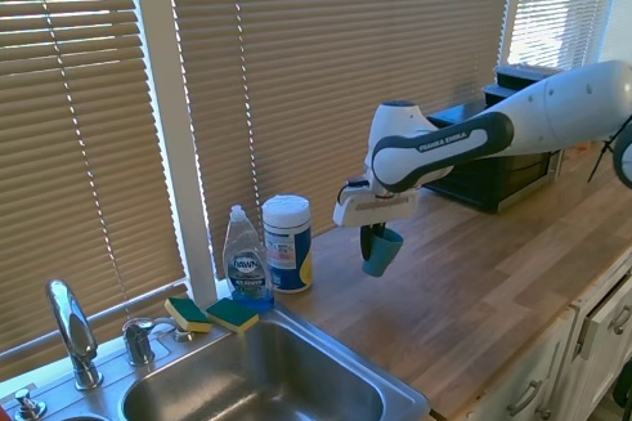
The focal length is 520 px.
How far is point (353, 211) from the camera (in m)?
1.055
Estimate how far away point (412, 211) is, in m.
1.145
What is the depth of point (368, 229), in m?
1.115
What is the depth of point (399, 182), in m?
0.897
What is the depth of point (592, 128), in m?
0.736
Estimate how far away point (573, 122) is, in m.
0.741
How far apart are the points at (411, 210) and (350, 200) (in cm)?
17.3
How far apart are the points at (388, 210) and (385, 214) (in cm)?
1.0
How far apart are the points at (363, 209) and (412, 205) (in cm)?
13.1
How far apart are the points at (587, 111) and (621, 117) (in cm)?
4.4
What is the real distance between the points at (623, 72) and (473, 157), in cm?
22.6
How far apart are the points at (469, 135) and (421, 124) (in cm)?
17.3
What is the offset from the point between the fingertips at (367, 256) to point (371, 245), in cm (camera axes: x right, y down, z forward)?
0.6, -2.5, -2.8
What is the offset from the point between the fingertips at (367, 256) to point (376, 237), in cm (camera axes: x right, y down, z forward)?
1.7, -4.2, -3.2
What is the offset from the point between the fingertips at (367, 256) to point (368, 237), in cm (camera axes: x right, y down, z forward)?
0.0, -4.2, -4.4
